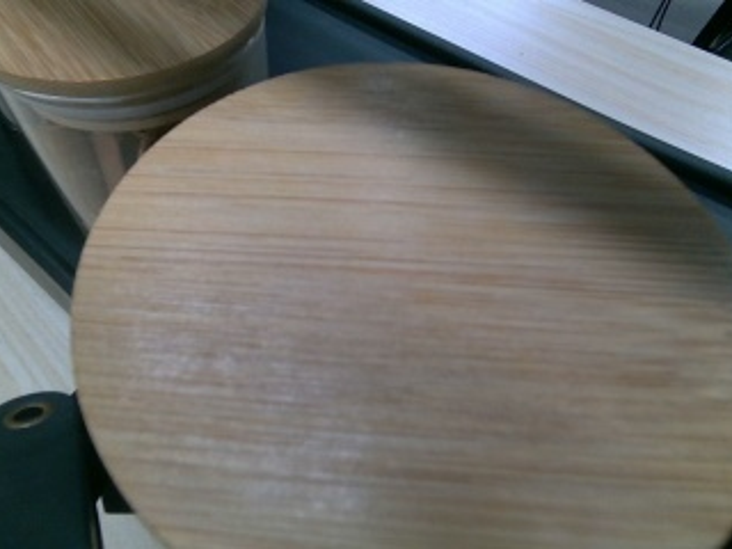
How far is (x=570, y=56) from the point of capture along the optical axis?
0.271 meters

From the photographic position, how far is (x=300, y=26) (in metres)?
0.258

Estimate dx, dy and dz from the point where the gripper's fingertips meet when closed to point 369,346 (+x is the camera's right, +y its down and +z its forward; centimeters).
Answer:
(0.0, 0.1, -5.8)

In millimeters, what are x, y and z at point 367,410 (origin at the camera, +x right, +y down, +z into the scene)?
(0, 14, 51)

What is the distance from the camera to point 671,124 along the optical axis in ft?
0.812

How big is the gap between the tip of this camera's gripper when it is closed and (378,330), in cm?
5.7

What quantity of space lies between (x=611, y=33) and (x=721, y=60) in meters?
0.058

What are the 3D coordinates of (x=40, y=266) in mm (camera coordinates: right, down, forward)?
(-109, -3, 159)

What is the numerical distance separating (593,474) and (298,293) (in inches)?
1.38

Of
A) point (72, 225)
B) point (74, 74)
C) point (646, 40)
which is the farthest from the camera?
point (646, 40)

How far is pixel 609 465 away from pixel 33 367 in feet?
0.563

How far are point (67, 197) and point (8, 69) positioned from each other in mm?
51

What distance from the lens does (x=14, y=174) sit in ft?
0.605

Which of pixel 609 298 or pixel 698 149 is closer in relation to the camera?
pixel 609 298

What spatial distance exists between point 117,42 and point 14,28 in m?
0.023

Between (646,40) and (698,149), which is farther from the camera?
(646,40)

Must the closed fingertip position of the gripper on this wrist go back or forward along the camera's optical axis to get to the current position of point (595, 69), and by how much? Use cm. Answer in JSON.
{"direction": "forward", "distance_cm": 15.4}

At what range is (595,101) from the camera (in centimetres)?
25.3

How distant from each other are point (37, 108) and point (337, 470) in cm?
9.8

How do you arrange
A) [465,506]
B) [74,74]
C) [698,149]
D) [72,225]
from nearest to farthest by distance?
[465,506] → [74,74] → [72,225] → [698,149]

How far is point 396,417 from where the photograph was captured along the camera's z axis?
2.01 inches

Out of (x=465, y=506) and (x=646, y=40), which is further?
(x=646, y=40)

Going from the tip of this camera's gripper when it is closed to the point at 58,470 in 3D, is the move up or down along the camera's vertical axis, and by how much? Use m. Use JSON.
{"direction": "down", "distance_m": 0.017}

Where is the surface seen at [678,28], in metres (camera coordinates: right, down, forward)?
(0.627, -0.497, 1.043)

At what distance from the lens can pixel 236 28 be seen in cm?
10.2

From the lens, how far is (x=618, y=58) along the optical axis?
27.3cm

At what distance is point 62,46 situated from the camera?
3.73 inches
